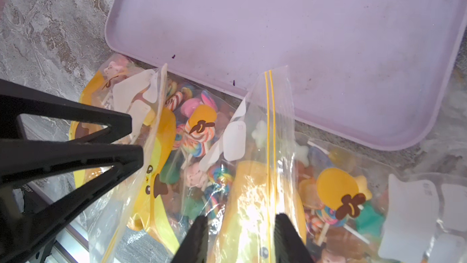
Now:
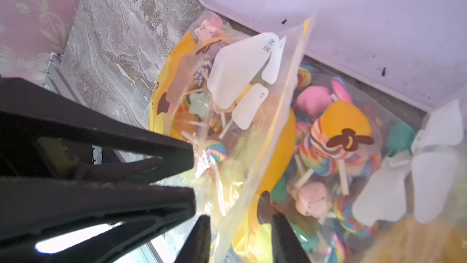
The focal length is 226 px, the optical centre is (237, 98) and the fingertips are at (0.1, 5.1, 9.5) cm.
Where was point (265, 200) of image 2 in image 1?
[157, 180]
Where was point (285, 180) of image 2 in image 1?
[176, 167]
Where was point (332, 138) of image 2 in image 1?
[193, 128]
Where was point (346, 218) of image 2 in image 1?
[216, 181]
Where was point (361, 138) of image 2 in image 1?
[208, 124]
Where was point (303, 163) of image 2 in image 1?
[185, 152]
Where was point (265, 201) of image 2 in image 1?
[157, 180]
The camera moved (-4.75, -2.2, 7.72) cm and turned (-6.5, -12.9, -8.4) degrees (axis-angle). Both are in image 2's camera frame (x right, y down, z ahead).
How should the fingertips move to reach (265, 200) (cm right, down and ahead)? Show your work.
Same point in image 1: (157, 180)
Lens distortion: small
Without the rotation = (157, 180) rotated by (6.5, 12.9, 8.4) degrees = (204, 141)
Shift in x = 204 - 265 = -61 px
Pixels from centre = 204 - 237 = -33 px
Depth = (focal length * move right - pixels from centre * move ahead) / shift = (226 * (-4.75) - (-33) * 7.72) / (-61) = (-1073.5 - (-254.76)) / (-61) = -818.74 / (-61) = 13.4 cm
Right of the camera ~ 1.7 cm
Down from the camera ~ 5.6 cm
From the fingertips = (right, down, depth) - fingertips = (1.7, 5.6, 13.4) - (0.1, 5.1, 9.5) = (1.6, 0.5, 3.9) cm
If I closed now, would that point be between the fingertips? no
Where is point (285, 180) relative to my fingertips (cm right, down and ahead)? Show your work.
Same point in image 1: (176, 167)
Lens distortion: small
Without the rotation = (176, 167) rotated by (6.5, 12.9, 8.4) degrees = (222, 132)
Shift in x = 222 - 285 = -63 px
Pixels from centre = 222 - 237 = -15 px
Depth = (focal length * move right - pixels from centre * move ahead) / shift = (226 * (-4.75) - (-15) * 7.72) / (-63) = (-1073.5 - (-115.8)) / (-63) = -957.7 / (-63) = 15.2 cm
Right of the camera ~ 3.2 cm
Down from the camera ~ 5.1 cm
From the fingertips = (right, down, depth) - fingertips = (3.2, 5.1, 15.2) - (0.1, 5.1, 9.5) = (3.1, 0.0, 5.7) cm
If I closed now, would that point be between the fingertips? no
